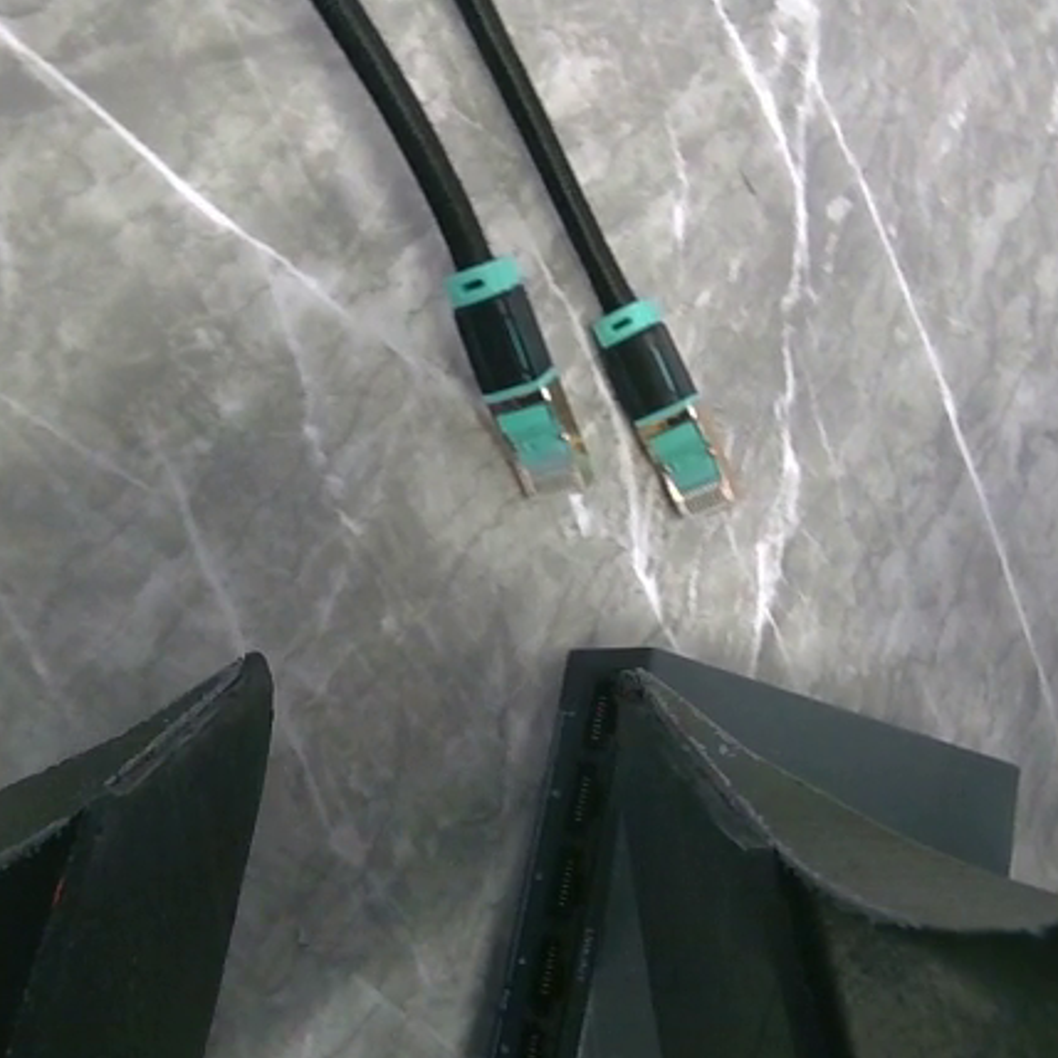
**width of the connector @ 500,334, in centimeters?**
Roughly 1.3 centimeters

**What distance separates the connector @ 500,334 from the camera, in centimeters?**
Roughly 16.1 centimeters

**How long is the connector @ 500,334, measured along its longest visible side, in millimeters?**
Roughly 43 millimeters

